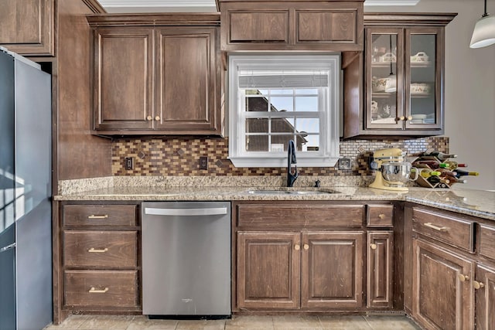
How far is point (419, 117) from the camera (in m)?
2.191
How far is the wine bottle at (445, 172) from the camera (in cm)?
227.7
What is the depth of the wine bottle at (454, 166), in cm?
233.8
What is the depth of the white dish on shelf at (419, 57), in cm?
218.0
